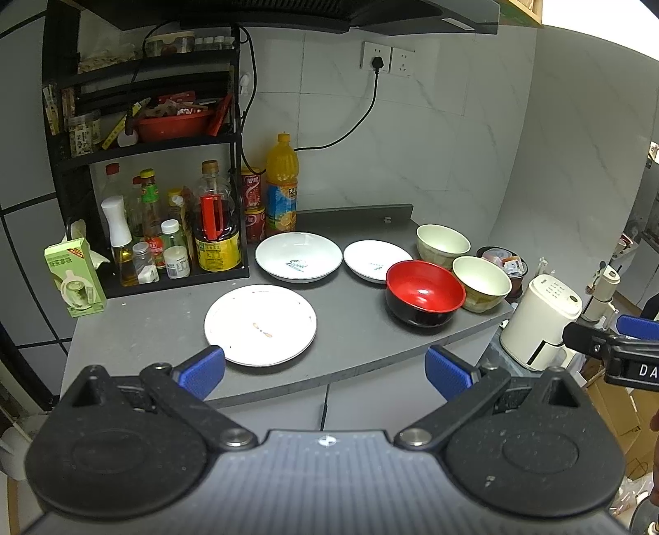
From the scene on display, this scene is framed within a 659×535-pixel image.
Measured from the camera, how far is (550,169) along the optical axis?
0.947 m

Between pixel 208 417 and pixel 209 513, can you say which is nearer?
pixel 209 513

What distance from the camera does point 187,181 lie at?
66.5 centimetres

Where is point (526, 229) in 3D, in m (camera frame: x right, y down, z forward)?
(0.762, -0.173, 1.101)

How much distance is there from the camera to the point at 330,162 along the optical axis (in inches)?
31.29

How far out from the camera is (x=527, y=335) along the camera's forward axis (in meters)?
0.769

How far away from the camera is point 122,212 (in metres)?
0.507

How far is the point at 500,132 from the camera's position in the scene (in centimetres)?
95.1

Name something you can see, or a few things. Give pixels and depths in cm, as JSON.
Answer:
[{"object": "white plate", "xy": [260, 325], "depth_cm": 53.7}, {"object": "matt grey counter", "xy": [354, 329], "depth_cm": 56.4}]

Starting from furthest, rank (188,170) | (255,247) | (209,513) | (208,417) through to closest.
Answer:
(255,247)
(188,170)
(208,417)
(209,513)

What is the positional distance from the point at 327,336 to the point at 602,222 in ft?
3.332

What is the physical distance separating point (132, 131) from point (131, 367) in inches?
16.70

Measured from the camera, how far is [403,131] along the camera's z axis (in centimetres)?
81.9

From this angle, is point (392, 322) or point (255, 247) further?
point (255, 247)

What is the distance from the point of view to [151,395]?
0.250 ft

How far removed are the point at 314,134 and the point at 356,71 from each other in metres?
0.199

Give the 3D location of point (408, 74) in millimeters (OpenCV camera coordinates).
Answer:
(190, -538, 719)

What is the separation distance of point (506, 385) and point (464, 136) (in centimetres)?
101.9
